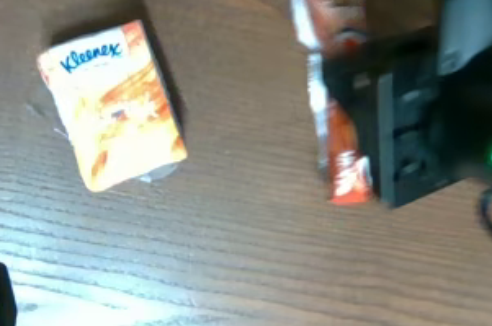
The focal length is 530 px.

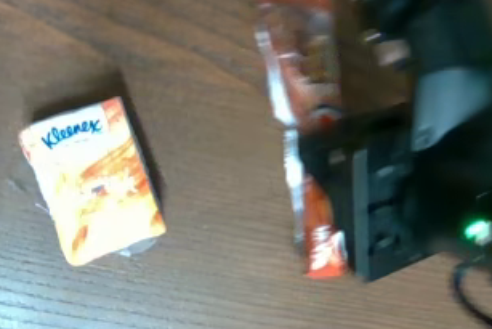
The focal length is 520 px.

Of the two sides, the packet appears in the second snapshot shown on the left.
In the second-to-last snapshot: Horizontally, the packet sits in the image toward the left.
